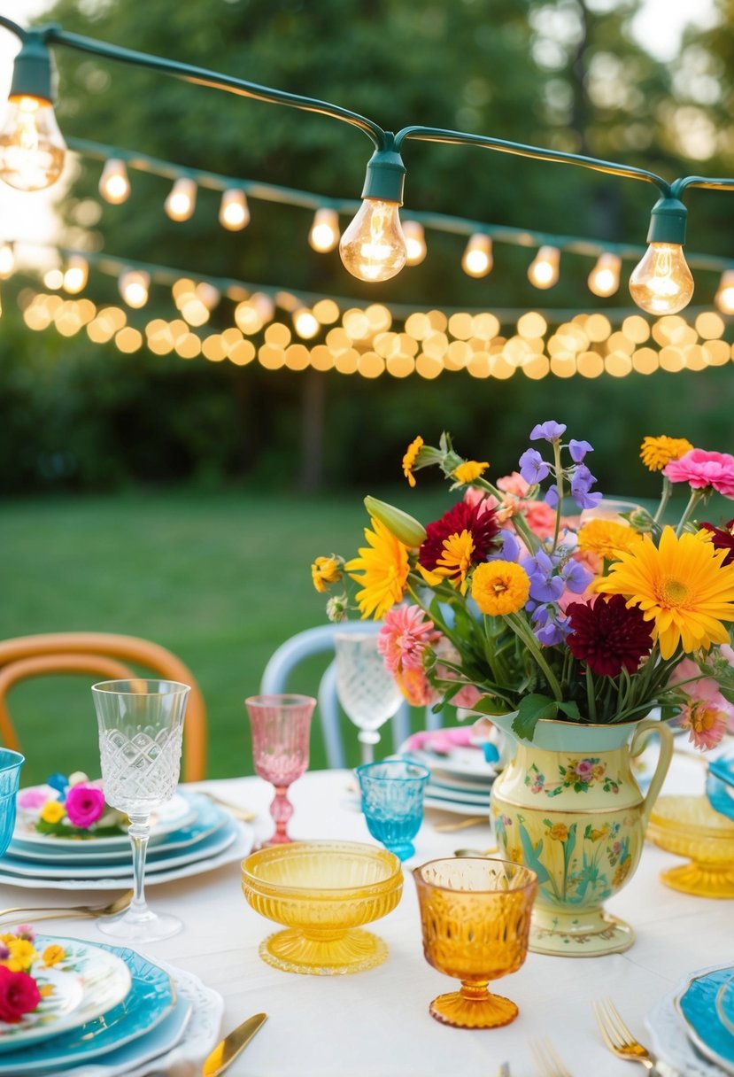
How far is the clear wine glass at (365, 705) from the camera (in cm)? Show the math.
Opposite edges: (337, 633), (378, 741)
True size ≈ 16.8 cm
Apparent size = √((378 − 337)² + (741 − 633)²) = 116 px
Focal length ≈ 1130 px
Distance = focal length × true size ÷ apparent size = 1130 × 16.8 ÷ 116 = 163.7 cm
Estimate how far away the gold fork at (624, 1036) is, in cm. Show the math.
Opposite edges: (596, 1002), (653, 1076)
True size ≈ 7.8 cm
Apparent size = √((653 − 596)² + (1076 − 1002)²) = 93 px
Distance = focal length × true size ÷ apparent size = 1130 × 7.8 ÷ 93 = 94.8 cm
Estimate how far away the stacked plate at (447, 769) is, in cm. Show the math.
Opposite edges: (401, 747), (490, 747)
True size ≈ 12.9 cm
Apparent size = 490 − 401 = 89 px
Distance = focal length × true size ÷ apparent size = 1130 × 12.9 ÷ 89 = 163.8 cm
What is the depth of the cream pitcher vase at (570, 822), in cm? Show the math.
Opposite edges: (581, 724), (581, 957)
True size ≈ 23.8 cm
Apparent size = 957 − 724 = 233 px
Distance = focal length × true size ÷ apparent size = 1130 × 23.8 ÷ 233 = 115.4 cm
